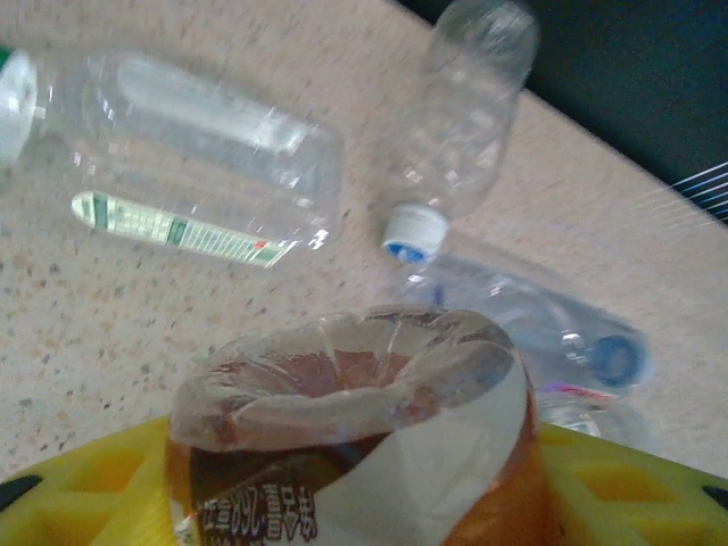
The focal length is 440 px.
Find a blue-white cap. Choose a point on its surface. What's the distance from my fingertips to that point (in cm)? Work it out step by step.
Where the fingertips would meet: at (369, 434), depth: about 9.3 cm
Blue-white cap: at (415, 232), depth: about 22.6 cm
Forward = object depth - fingertip depth = 22.6 - 9.3 = 13.3 cm
Right of the fingertips: about 2.5 cm
Down from the fingertips: about -5.4 cm
Total distance = sqrt(forward^2 + right^2 + down^2) = sqrt(13.3^2 + 2.5^2 + (-5.4)^2) = 14.6 cm
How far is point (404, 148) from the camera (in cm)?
24.8
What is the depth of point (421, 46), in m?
0.319
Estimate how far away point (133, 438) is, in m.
0.077
